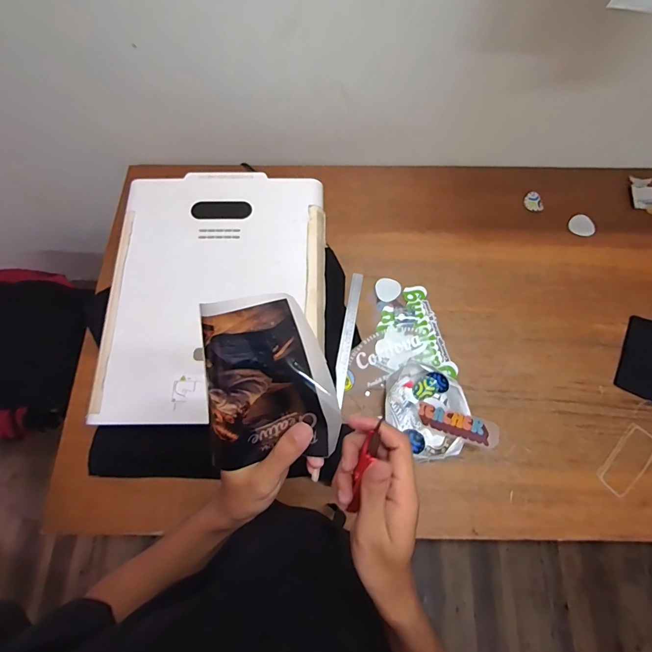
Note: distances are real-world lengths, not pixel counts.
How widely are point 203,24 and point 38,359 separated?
3.880ft

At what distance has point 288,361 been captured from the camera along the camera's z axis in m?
0.267

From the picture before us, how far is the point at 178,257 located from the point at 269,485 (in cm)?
55.6

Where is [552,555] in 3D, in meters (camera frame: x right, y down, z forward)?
(0.865, 0.876, 1.428)

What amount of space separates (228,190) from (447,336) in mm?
586

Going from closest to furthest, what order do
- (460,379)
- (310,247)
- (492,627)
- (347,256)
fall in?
(310,247) → (460,379) → (347,256) → (492,627)

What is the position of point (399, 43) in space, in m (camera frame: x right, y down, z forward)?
(0.161, -0.618, 0.818)

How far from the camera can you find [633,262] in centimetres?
91.8

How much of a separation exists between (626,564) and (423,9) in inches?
74.86

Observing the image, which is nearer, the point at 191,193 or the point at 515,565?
the point at 191,193

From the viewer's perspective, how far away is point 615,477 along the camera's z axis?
2.517 feet

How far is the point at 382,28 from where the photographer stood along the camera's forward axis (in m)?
0.793

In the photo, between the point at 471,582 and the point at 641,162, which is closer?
the point at 641,162

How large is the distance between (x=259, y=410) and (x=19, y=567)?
177.2cm

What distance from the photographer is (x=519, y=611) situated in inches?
53.61

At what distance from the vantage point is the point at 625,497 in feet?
2.467

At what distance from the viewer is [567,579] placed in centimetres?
139.9

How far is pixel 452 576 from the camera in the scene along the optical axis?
4.571ft

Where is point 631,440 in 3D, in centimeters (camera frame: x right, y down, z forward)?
(63.8, 23.9, 78.2)

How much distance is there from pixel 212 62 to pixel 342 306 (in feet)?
1.965

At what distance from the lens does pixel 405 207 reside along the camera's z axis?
988 mm

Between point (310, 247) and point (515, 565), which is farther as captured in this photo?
point (515, 565)

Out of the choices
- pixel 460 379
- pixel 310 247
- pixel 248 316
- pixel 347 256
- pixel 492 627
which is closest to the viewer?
pixel 248 316
